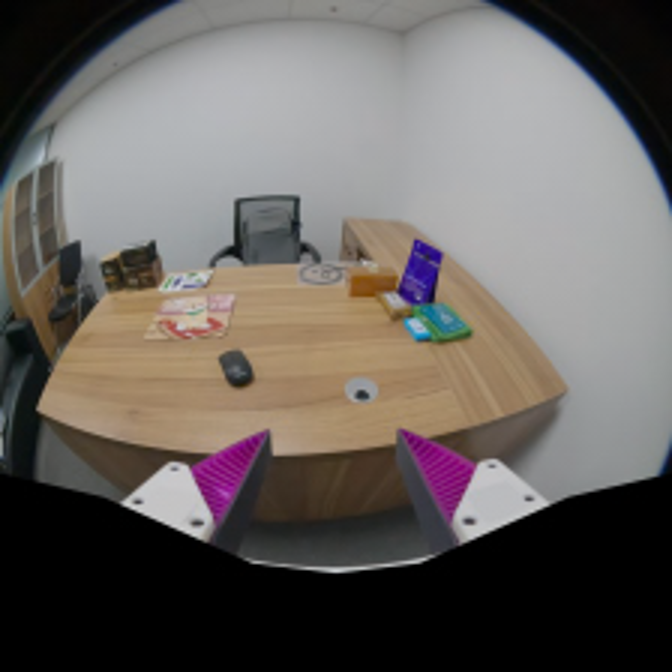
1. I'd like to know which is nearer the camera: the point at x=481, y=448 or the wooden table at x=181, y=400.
Closer: the wooden table at x=181, y=400
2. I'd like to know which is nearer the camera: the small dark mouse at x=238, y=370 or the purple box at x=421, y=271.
Closer: the small dark mouse
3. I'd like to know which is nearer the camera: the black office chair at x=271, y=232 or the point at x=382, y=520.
Closer: the point at x=382, y=520
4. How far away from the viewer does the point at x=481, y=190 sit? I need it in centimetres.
About 93.7 centimetres.
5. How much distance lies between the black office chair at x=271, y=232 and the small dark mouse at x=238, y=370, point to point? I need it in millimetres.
Estimated: 1145 millimetres.
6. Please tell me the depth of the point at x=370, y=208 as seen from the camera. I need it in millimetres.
The camera is 1934 millimetres from the point at x=370, y=208.
